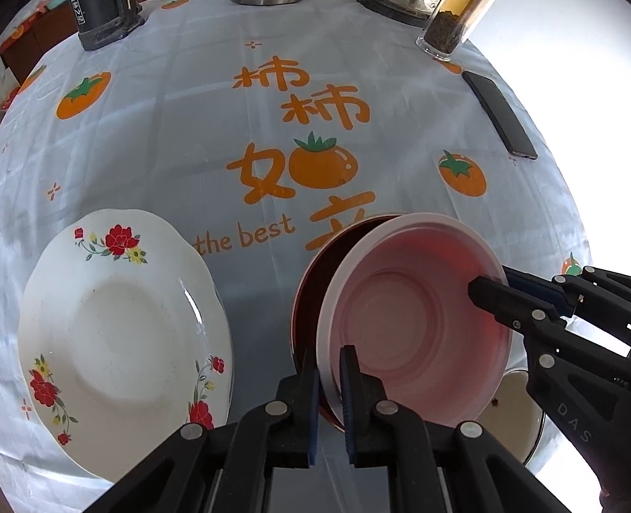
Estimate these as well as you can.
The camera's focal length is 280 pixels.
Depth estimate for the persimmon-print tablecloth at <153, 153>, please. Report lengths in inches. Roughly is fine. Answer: 8 in
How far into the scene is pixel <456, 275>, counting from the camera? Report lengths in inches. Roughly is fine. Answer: 6 in
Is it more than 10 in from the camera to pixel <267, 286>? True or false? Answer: False
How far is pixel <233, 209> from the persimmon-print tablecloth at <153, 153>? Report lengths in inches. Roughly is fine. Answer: 4 in
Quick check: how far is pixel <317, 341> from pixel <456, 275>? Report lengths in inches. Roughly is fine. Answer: 4 in
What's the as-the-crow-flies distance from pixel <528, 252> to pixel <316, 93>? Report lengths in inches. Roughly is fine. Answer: 11 in
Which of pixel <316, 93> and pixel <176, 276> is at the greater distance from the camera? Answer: Pixel <316, 93>
